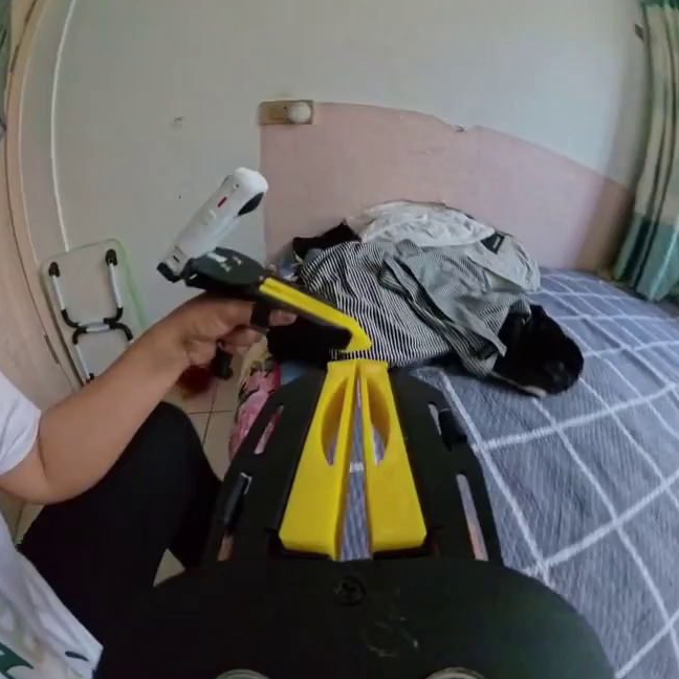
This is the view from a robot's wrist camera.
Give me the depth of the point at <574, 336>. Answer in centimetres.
61.7cm.
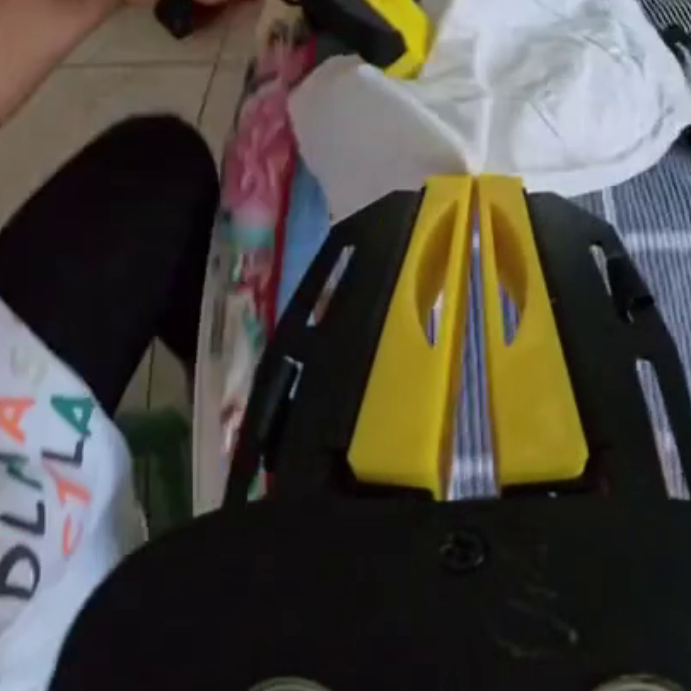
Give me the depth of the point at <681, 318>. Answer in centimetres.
34.8cm.
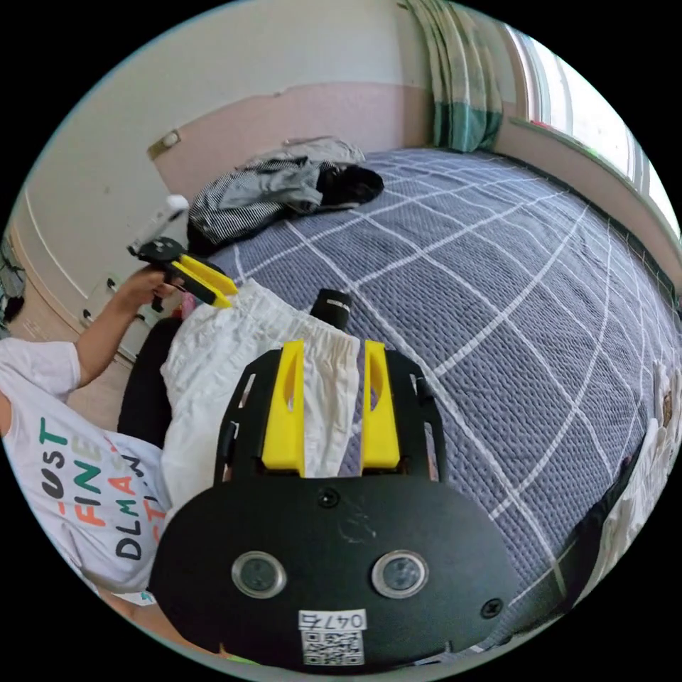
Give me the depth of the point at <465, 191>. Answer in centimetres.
43.4cm.
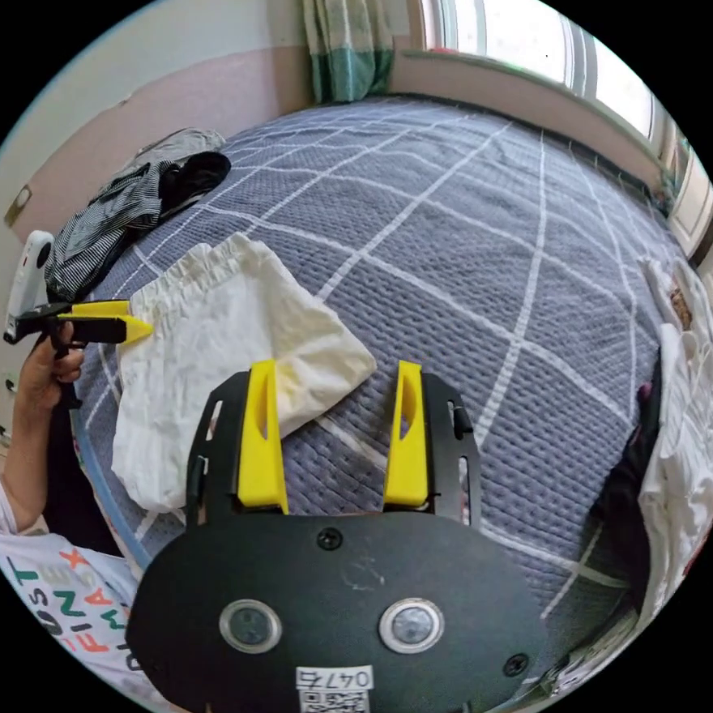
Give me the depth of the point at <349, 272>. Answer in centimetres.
21.9cm.
